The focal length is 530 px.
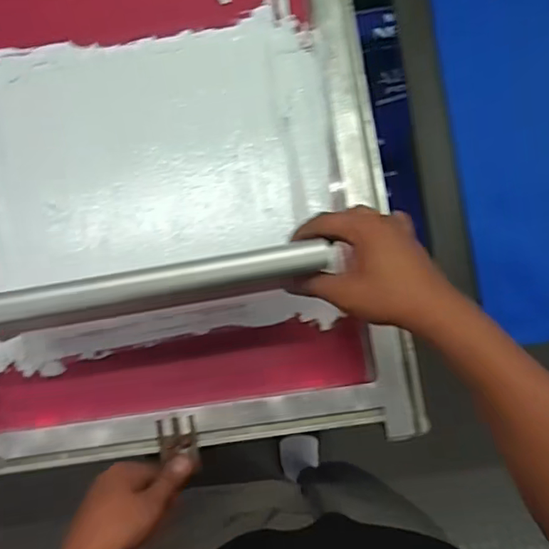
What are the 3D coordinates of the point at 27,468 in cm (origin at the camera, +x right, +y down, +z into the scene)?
(-24.6, 19.3, 49.2)

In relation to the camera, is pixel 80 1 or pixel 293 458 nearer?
pixel 80 1

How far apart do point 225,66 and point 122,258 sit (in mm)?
235

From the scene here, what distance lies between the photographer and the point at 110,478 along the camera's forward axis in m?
0.46

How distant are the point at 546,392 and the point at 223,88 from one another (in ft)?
1.38

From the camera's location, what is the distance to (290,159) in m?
0.58

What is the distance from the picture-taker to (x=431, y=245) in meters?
0.61

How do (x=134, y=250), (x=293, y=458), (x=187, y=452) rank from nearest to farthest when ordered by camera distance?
(x=187, y=452), (x=134, y=250), (x=293, y=458)

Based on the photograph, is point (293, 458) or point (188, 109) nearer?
point (188, 109)

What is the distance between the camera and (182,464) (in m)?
0.49

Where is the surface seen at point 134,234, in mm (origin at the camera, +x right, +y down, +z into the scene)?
(-154, -42, 564)

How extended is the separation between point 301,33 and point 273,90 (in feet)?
0.26

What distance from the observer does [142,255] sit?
0.56m

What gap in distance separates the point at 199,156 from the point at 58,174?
0.16m

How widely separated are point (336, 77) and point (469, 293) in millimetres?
270

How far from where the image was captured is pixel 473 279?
1.980 feet

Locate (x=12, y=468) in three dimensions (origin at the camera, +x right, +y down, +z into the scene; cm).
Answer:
(-25.9, 19.1, 48.6)

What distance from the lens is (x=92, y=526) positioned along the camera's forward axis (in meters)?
0.41

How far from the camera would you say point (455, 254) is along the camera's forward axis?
609mm

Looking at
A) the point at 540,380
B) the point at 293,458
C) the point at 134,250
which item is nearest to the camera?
the point at 540,380

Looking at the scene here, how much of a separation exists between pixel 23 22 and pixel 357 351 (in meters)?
0.52

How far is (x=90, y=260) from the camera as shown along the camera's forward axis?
55.5 cm
